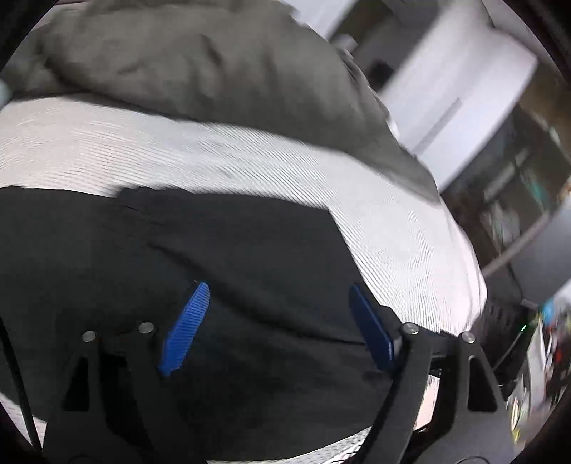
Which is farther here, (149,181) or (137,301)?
(149,181)

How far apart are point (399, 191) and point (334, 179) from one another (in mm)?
316

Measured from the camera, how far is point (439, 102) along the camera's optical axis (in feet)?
5.531

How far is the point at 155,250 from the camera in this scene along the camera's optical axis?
176 millimetres

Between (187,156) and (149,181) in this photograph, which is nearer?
(149,181)

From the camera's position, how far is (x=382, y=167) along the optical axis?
2.136 ft

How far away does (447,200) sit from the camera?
6.714 feet

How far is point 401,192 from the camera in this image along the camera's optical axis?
2.133 feet

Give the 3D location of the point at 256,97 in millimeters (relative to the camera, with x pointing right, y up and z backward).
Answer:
(-60, 286, -408)

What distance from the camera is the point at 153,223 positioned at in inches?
7.61

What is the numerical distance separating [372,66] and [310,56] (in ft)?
8.756

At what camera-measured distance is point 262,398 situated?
0.134 meters

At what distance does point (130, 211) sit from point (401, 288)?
1.334 feet

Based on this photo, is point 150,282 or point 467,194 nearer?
point 150,282

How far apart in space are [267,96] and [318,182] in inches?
8.57

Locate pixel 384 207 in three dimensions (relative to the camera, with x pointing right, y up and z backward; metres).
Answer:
(0.243, 0.059, -0.505)

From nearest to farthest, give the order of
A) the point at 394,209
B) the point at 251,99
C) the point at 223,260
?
the point at 223,260 < the point at 251,99 < the point at 394,209

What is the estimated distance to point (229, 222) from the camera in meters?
0.242

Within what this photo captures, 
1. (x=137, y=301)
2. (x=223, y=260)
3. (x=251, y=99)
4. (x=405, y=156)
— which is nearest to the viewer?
(x=137, y=301)

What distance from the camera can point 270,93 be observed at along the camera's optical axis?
1.337 ft

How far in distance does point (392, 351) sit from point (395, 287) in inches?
12.02

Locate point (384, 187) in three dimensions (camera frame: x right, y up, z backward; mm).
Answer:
(294, 130, -601)

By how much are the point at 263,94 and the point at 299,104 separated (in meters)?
0.086
